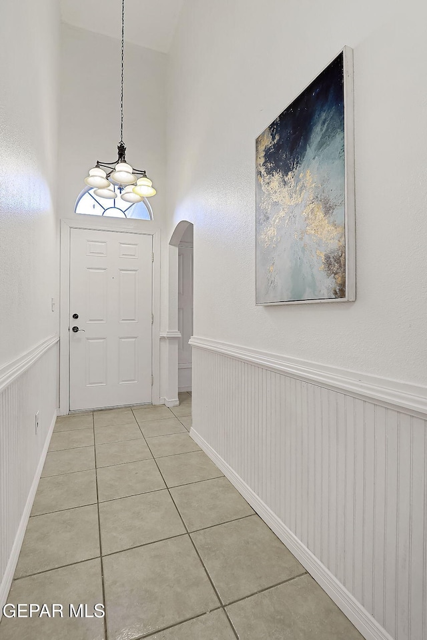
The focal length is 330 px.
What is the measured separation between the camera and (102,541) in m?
1.57

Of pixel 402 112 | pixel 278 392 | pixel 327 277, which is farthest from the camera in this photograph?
pixel 278 392

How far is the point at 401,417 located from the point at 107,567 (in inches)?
53.2

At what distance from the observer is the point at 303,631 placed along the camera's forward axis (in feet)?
3.72

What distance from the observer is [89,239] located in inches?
143

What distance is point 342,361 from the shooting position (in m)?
1.24

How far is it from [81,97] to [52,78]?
87 centimetres

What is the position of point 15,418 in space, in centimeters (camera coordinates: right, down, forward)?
(-92, 46, 152)

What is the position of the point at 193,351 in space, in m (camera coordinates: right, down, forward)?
(-0.18, 0.28, 2.95)

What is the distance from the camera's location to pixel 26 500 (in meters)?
1.74

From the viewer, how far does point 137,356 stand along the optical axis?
385 centimetres

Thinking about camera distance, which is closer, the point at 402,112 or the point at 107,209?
the point at 402,112

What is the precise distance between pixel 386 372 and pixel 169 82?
4.11m

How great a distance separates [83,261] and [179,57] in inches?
93.0

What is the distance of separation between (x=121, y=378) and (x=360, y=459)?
3084mm

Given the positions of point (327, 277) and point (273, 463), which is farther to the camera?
point (273, 463)

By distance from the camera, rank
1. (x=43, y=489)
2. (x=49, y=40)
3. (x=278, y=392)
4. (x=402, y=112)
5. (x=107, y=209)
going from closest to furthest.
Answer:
(x=402, y=112), (x=278, y=392), (x=43, y=489), (x=49, y=40), (x=107, y=209)

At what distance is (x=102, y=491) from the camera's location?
201 centimetres

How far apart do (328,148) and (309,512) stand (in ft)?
4.92

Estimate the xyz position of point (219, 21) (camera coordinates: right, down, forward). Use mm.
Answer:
(46, -2158, 2365)

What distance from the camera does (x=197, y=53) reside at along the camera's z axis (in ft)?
9.39

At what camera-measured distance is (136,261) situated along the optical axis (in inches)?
151

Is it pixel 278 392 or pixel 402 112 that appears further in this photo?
pixel 278 392
